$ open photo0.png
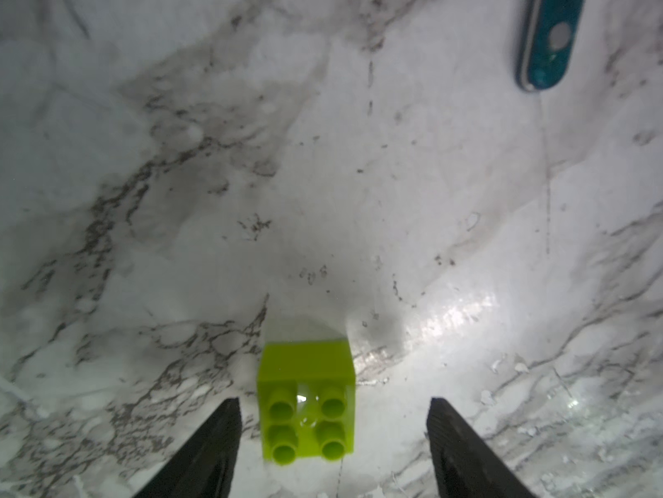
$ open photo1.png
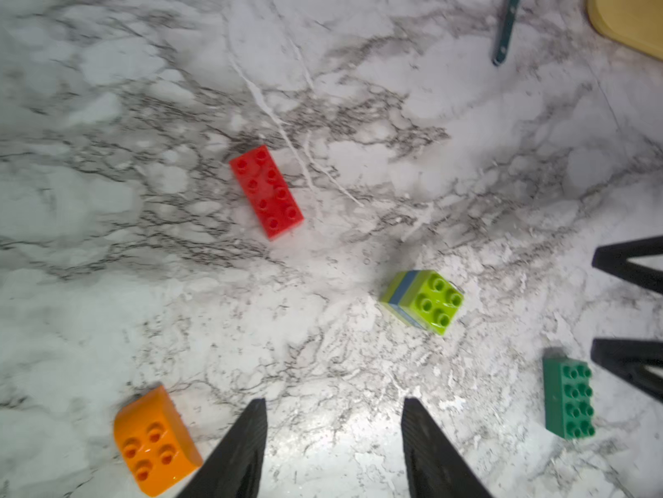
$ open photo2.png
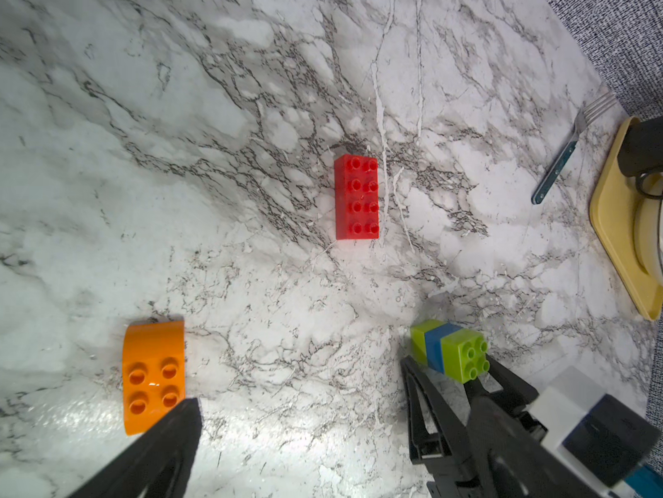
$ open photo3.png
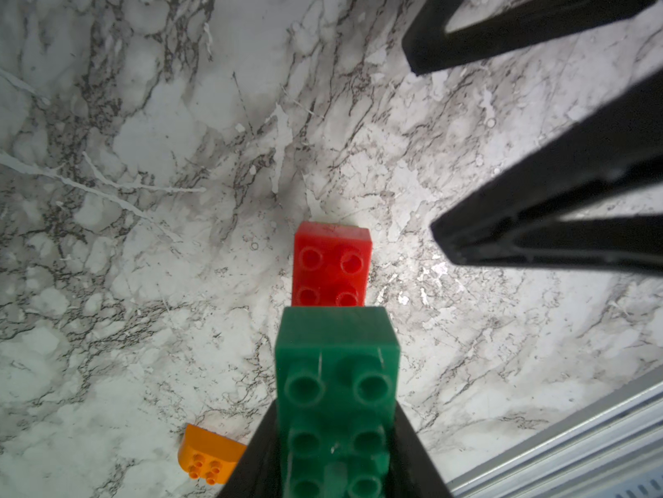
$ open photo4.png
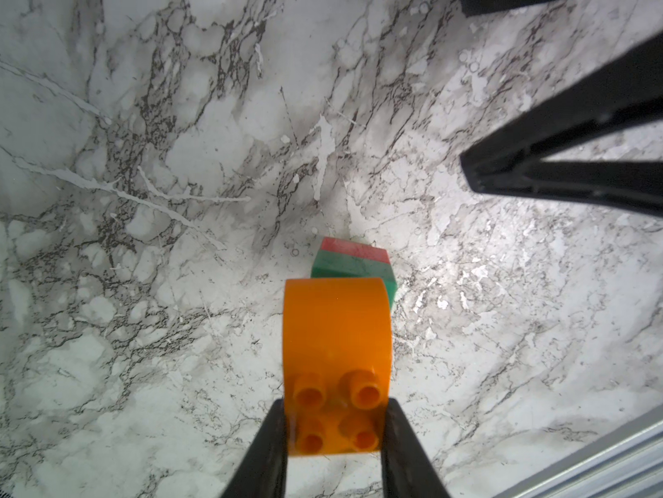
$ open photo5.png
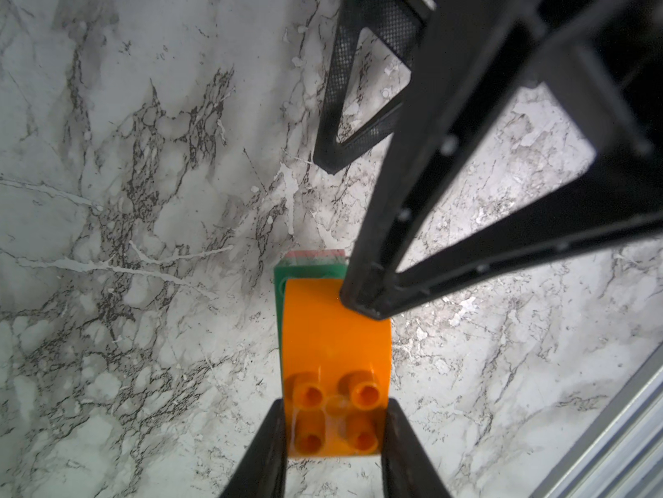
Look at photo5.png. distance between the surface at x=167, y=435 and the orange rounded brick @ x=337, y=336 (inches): 9.3
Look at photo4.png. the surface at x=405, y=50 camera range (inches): 6.1
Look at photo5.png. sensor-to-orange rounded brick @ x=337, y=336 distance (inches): 3.0
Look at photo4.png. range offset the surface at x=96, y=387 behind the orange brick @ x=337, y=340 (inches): 6.3
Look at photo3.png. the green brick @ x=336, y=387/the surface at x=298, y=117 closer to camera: green brick @ x=336, y=387
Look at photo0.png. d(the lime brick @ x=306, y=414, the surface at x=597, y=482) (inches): 6.5
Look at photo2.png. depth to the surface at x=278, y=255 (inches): 8.3
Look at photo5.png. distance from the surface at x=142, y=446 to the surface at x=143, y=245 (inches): 6.3
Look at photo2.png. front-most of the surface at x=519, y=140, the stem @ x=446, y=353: stem @ x=446, y=353
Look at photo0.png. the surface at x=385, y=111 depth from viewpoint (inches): 3.2
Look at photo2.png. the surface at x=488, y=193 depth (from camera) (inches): 12.5
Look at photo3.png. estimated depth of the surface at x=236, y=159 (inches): 6.6
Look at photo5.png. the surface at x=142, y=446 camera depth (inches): 9.0
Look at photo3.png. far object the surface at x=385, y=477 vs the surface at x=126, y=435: surface at x=126, y=435
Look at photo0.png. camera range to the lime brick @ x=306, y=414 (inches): 3.3
